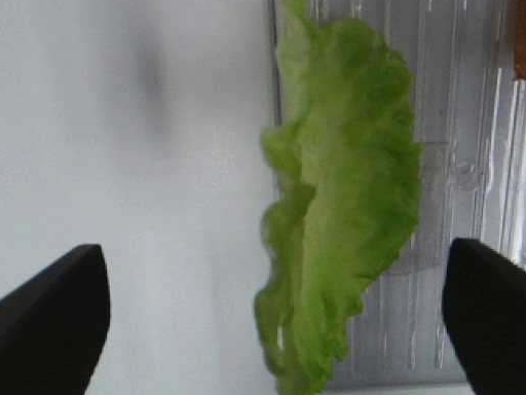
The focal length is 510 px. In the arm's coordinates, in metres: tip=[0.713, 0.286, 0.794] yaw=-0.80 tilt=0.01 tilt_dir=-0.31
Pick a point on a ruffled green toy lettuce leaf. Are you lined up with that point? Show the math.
Ruffled green toy lettuce leaf: at (344, 218)
Spot straight below the gripper: (271, 171)
Gap right in the picture ≈ 0.023 m
Gap up in the picture ≈ -0.009 m
Picture right, in the arm's axes = (cos(yaw), sin(yaw)) = (cos(-0.80), sin(-0.80)) = (0.697, -0.717)
Picture up, in the arm's axes = (-sin(yaw), cos(yaw)) = (0.717, 0.697)
Move = gap right · picture right + gap up · picture up = 0.023 · (0.697, -0.717) + (-0.009) · (0.717, 0.697) = (0.010, -0.023) m
New position = tip + move = (0.713, 0.286) + (0.010, -0.023) = (0.723, 0.263) m
Length of the move = √(0.010² + (-0.023)²) = 0.025 m
Lined up (within 0.02 m)? 0.025 ≥ 0.02, so no
